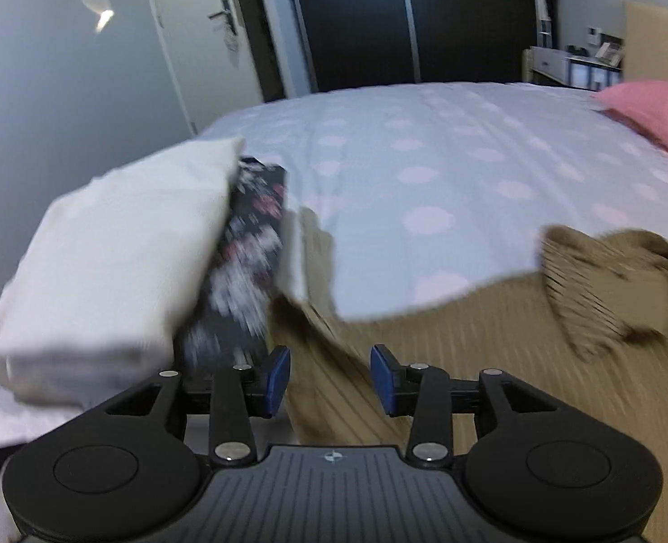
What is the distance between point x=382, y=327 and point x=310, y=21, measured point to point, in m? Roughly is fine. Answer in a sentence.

My estimate is 1.76 m.

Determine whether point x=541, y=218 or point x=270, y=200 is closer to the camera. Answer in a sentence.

Point x=270, y=200 is in front.

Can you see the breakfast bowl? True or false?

false

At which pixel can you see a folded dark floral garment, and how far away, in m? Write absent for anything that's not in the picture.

x=249, y=260, 0.24 m

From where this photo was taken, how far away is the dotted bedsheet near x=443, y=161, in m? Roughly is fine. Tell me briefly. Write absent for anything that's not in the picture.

0.57 m, roughly.

